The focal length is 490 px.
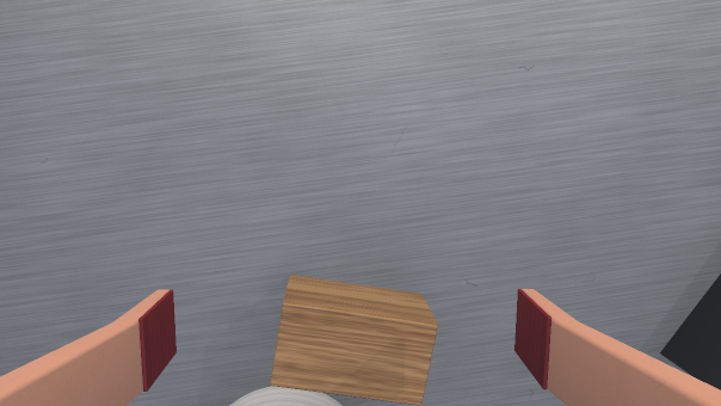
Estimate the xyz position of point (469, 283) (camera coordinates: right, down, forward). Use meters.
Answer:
(0.048, 0.035, 0.215)

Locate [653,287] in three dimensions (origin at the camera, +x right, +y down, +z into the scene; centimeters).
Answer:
(13.1, 3.8, 22.0)

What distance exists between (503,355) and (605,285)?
0.180ft

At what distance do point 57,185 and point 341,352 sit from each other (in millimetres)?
133

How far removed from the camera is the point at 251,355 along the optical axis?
21.4 cm

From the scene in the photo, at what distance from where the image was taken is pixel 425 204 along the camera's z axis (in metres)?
0.208

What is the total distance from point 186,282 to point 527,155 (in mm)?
154

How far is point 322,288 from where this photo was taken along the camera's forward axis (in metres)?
0.198

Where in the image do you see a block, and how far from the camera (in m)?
(353,340), 0.179 m

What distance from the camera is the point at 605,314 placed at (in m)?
0.221

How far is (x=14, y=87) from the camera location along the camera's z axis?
0.190 metres

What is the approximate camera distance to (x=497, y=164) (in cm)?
20.7

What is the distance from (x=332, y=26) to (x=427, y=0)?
0.040m

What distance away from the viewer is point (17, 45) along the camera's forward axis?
188 millimetres

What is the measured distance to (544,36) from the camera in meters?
0.199
